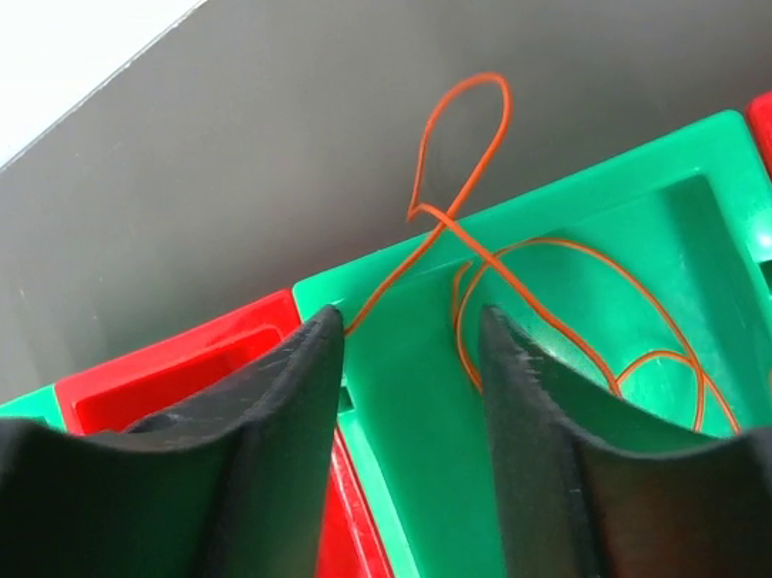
Measured from the fingertips, the green tray at (427,489) is 58 mm away.
